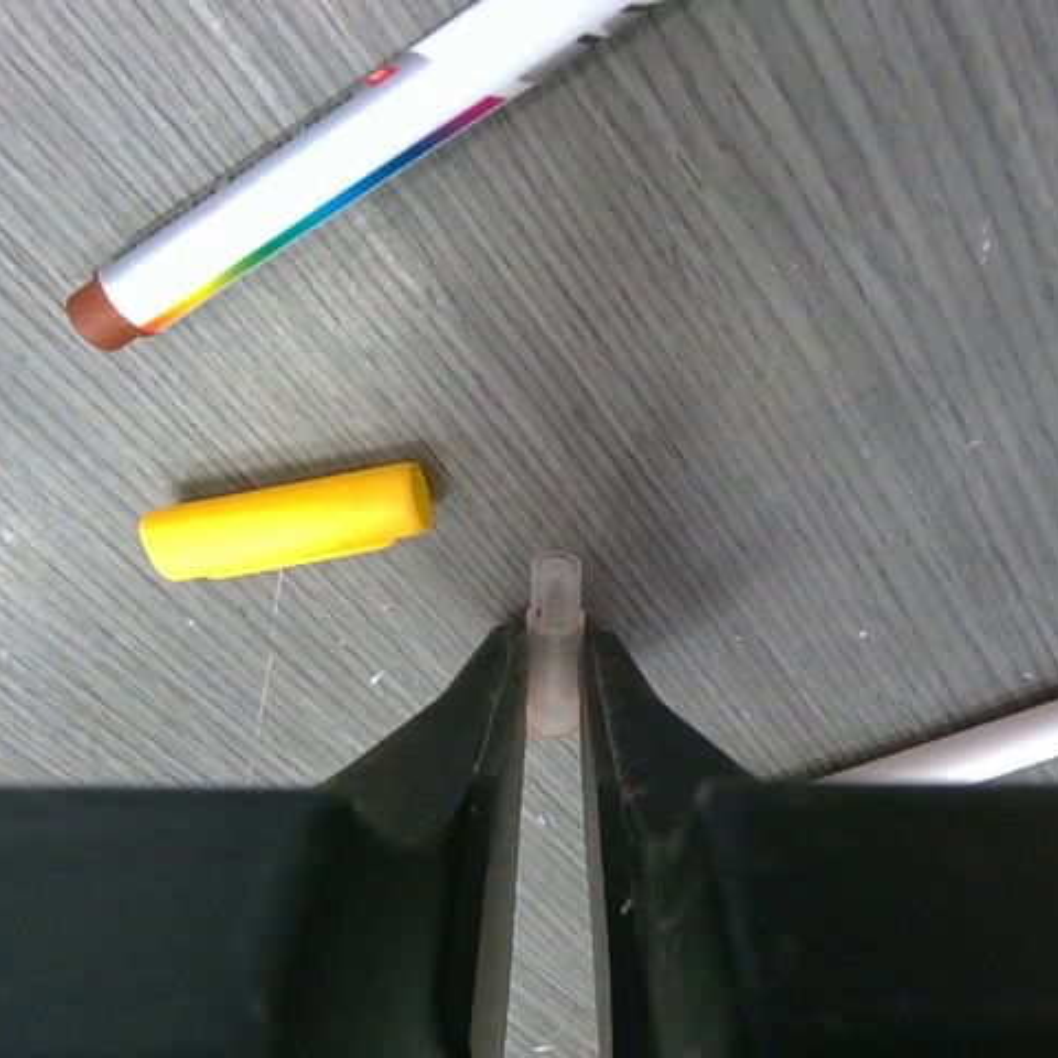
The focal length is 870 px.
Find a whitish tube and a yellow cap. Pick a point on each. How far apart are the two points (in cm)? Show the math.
Whitish tube: pixel (556, 607), depth ≈ 14.2 cm
Yellow cap: pixel (287, 523), depth ≈ 12.7 cm
Gap across the image ≈ 4.2 cm
Depth gap = 14.2 − 12.7 = 1.5 cm
Straight-line distance = √(gap across the image² + depth gap²) = √(4.2² + 1.5²) = 4.5 cm
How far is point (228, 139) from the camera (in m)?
0.11
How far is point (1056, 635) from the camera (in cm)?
14.9
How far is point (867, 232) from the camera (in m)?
0.11
